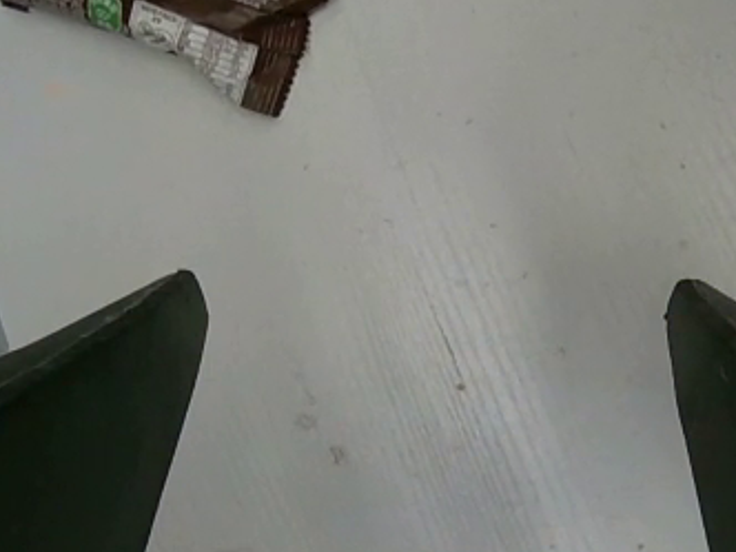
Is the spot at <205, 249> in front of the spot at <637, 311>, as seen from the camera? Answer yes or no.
No
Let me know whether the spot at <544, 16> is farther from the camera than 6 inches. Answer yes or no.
Yes
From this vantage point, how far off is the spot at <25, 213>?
13.3 inches
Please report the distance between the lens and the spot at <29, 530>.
3.9 inches
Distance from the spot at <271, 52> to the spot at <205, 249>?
2.8 inches
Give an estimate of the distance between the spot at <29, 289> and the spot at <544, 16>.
8.3 inches
